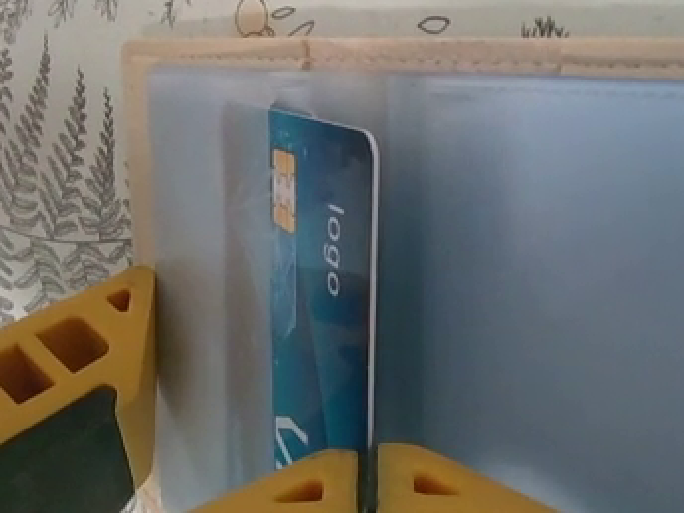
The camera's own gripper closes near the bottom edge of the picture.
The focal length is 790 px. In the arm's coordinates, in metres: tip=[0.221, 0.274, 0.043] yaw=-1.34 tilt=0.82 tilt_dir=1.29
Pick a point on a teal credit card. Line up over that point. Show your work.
Teal credit card: pixel (323, 269)
Going straight down, the gripper lands at: (498, 426)
Error right in the image ≈ -0.014 m
Error up in the image ≈ 0.024 m
Image right, in the arm's axes = (cos(yaw), sin(yaw)) = (cos(-1.34), sin(-1.34)) = (0.229, -0.973)
Image up, in the arm's axes = (-sin(yaw), cos(yaw)) = (0.973, 0.229)
Move = error right × image right + error up × image up = -0.014 × (0.229, -0.973) + 0.024 × (0.973, 0.229) = (0.020, 0.019) m
Goal = tip + move = (0.221, 0.274) + (0.020, 0.019) = (0.241, 0.293) m
Length of the move = √(0.020² + 0.019²) = 0.028 m
Already lined up (within 0.02 m)? 0.028 ≥ 0.02, so no
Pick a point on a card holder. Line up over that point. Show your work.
Card holder: pixel (661, 327)
Going straight down, the gripper lands at: (498, 426)
Error right in the image ≈ 0.024 m
Error up in the image ≈ 0.019 m
Image right, in the arm's axes = (cos(yaw), sin(yaw)) = (cos(-1.34), sin(-1.34)) = (0.229, -0.973)
Image up, in the arm's axes = (-sin(yaw), cos(yaw)) = (0.973, 0.229)
Move = error right × image right + error up × image up = 0.024 × (0.229, -0.973) + 0.019 × (0.973, 0.229) = (0.024, -0.019) m
Goal = tip + move = (0.221, 0.274) + (0.024, -0.019) = (0.245, 0.255) m
Length of the move = √(0.024² + (-0.019)²) = 0.031 m
Already lined up (within 0.02 m)? 0.031 ≥ 0.02, so no
